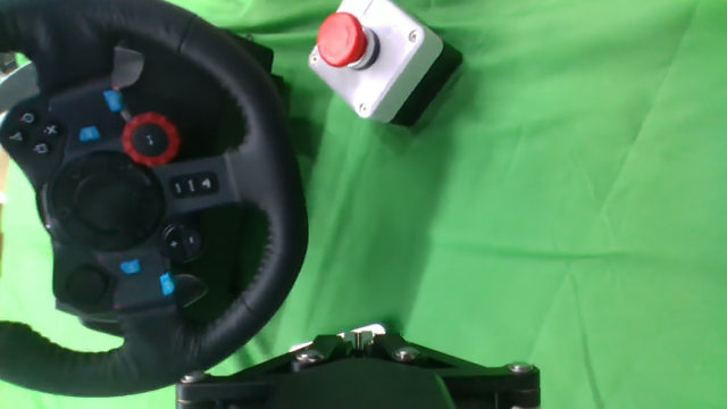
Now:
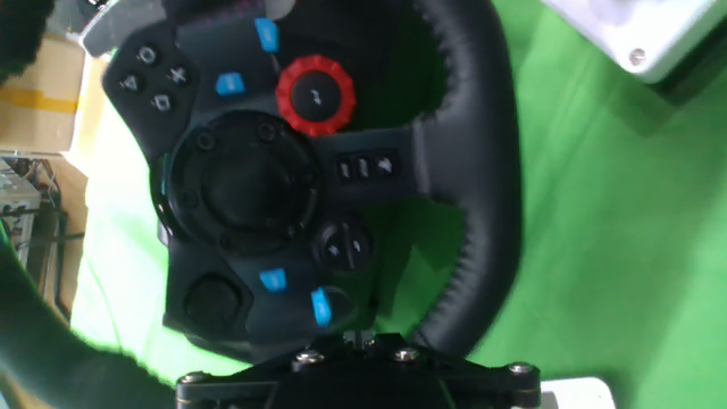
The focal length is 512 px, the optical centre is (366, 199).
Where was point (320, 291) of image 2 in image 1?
[167, 273]
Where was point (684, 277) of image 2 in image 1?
[426, 249]
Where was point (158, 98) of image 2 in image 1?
[38, 145]
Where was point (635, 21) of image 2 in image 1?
[360, 84]
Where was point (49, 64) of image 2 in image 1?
out of view
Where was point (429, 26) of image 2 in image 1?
[227, 92]
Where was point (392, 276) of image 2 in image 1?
[249, 267]
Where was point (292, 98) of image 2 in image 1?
[133, 141]
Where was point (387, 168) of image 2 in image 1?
[208, 185]
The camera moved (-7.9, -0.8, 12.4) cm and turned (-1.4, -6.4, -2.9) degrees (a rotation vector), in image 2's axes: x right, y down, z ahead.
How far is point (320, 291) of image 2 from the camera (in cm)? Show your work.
Same point in image 1: (167, 273)
Lens distortion: small
Without the rotation = (167, 273) rotated by (1.4, 6.4, 2.9) degrees = (228, 249)
Shift in x = 228 - 320 = -92 px
Pixels from centre = 228 - 366 = -138 px
Depth = (focal length · move right - pixels from centre · move ahead) / shift = (512 · (-7.9) - (-138) · 12.4) / (-92) = (-4044.8 - (-1711.2)) / (-92) = -2333.6 / (-92) = 25.4 cm
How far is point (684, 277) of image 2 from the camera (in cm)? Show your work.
Same point in image 1: (426, 249)
Lens distortion: small
Without the rotation = (426, 249) rotated by (1.4, 6.4, 2.9) degrees = (482, 242)
Shift in x = 482 - 684 = -202 px
Pixels from centre = 482 - 366 = 116 px
Depth = (focal length · move right - pixels from centre · move ahead) / shift = (512 · (-7.9) - 116 · 12.4) / (-202) = (-4044.8 - 1438.4) / (-202) = -5483.2 / (-202) = 27.1 cm
